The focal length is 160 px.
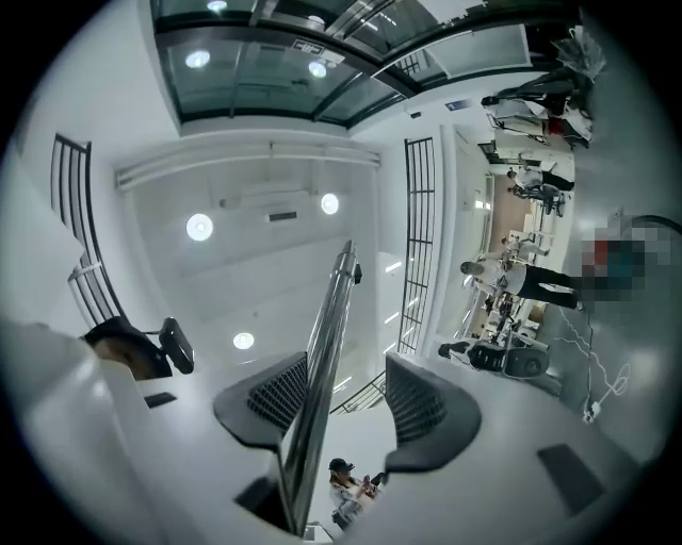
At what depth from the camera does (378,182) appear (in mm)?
4805

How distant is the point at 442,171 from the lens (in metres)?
2.947

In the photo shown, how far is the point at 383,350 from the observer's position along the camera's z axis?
8195mm

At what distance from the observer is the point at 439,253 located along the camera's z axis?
12.274ft

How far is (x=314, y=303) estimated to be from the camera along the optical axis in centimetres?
582.0

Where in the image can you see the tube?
(320, 374)

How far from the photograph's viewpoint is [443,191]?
3133 mm
